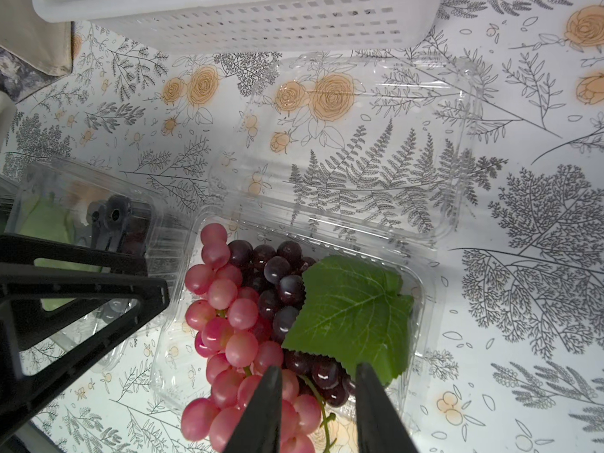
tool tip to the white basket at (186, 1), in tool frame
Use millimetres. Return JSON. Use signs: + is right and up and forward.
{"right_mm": -78, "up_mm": 116, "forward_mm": 147}
